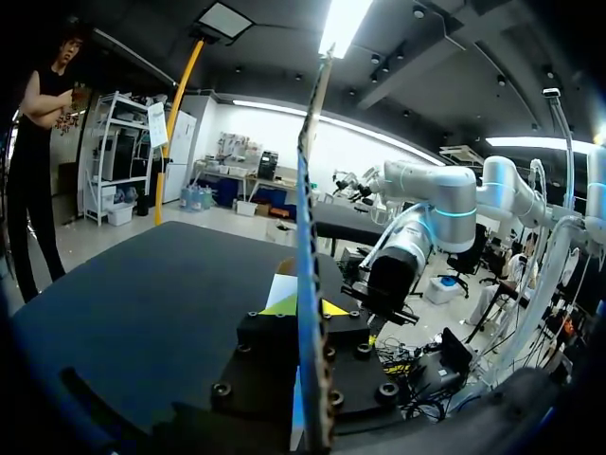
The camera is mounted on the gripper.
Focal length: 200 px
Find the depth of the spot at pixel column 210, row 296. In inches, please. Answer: about 13.9in
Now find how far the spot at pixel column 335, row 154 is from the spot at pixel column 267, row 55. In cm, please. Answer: about 286.5cm
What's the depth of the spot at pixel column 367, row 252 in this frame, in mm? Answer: about 2158mm
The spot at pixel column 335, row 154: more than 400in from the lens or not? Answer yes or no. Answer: no
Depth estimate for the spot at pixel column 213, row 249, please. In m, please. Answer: about 0.556m
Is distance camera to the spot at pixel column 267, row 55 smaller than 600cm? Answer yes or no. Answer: yes
